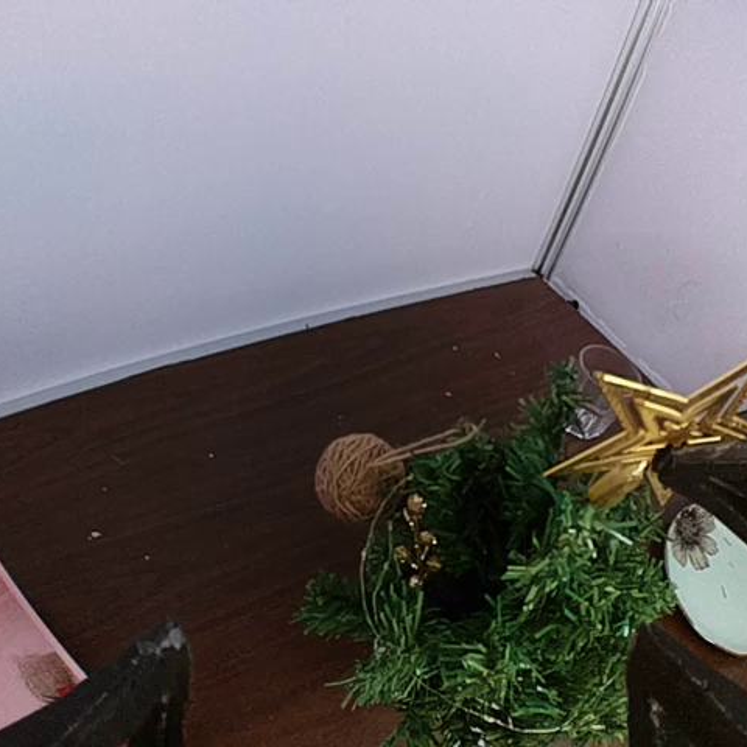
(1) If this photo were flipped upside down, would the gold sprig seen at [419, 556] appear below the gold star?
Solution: no
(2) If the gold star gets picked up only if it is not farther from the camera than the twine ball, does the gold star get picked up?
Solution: yes
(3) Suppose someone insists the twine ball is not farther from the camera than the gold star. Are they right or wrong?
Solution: wrong
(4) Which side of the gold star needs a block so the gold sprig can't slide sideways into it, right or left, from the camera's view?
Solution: left
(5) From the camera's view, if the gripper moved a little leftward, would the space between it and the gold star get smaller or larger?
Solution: larger
